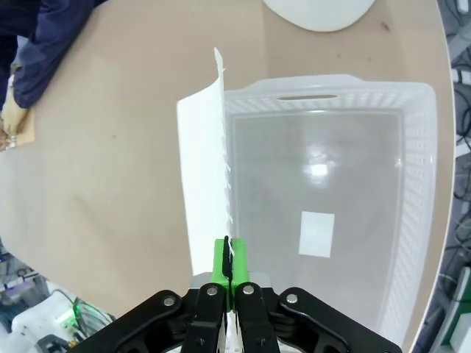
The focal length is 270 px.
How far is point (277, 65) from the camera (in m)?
0.272
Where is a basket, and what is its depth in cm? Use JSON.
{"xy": [419, 184], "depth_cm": 19.0}
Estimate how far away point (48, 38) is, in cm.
34.9
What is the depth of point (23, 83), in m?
0.401
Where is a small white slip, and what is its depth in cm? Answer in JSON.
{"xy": [316, 234], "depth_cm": 28.1}
